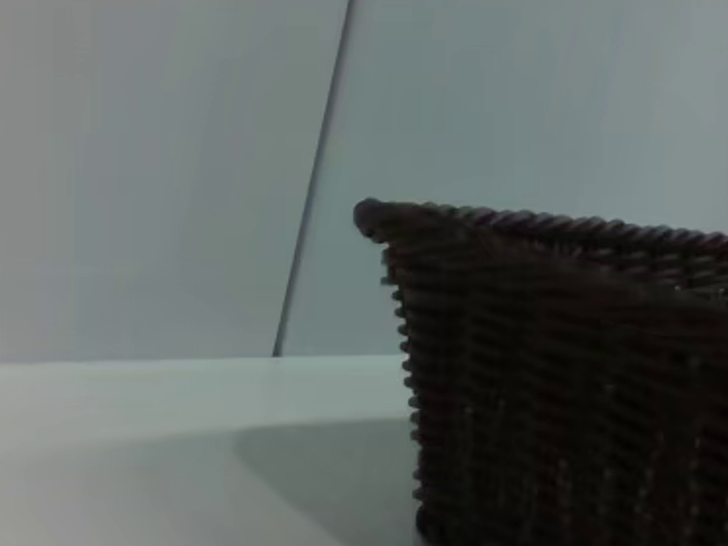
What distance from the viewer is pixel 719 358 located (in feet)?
1.09

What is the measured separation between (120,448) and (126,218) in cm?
11.0

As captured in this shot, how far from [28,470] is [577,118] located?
0.36 m

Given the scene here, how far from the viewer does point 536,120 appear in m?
0.63

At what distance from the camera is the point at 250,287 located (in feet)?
1.87

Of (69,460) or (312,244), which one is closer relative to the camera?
(69,460)

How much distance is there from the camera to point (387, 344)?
63.4 centimetres

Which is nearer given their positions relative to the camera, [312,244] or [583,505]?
[583,505]

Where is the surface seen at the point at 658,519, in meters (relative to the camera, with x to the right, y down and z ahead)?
(0.086, 0.072, 0.364)

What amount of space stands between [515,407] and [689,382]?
64 mm

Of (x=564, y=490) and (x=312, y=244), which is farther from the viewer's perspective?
(x=312, y=244)

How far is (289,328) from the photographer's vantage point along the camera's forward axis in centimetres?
59.7

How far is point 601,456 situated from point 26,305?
0.839 feet

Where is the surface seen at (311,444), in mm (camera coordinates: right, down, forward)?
(-22, 72, 504)

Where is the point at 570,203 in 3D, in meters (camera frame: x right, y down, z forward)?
(0.113, -0.039, 0.670)

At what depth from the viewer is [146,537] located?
39.2 centimetres

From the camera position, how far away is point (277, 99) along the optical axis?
53.8 centimetres

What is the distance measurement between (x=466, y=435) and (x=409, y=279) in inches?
2.20

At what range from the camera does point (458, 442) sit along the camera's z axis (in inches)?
16.33

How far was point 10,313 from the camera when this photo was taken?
1.644 feet

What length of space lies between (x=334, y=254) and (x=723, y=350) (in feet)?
0.93
